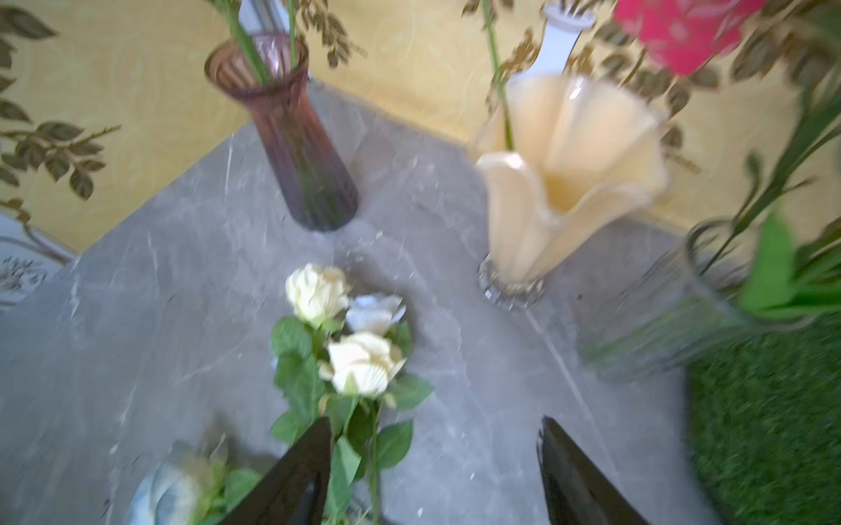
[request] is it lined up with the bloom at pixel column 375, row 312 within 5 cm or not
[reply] Nope.
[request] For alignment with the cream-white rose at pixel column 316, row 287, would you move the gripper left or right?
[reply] Left.
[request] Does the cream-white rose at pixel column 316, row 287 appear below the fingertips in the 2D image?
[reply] Nope.
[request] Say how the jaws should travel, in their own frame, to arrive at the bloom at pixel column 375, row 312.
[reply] 6.2 cm left, 10.4 cm down, 20.8 cm forward.
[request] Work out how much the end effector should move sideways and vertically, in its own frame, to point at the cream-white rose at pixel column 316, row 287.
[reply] 12.3 cm left, 7.5 cm down.
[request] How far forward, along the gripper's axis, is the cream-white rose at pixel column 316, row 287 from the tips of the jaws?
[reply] 21.0 cm.
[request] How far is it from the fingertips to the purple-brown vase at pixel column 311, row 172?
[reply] 34.6 cm.
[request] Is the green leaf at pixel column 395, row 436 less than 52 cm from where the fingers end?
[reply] Yep.
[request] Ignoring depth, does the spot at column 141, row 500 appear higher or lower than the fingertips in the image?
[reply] Lower.
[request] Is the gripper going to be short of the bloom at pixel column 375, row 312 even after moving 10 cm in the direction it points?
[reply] Yep.
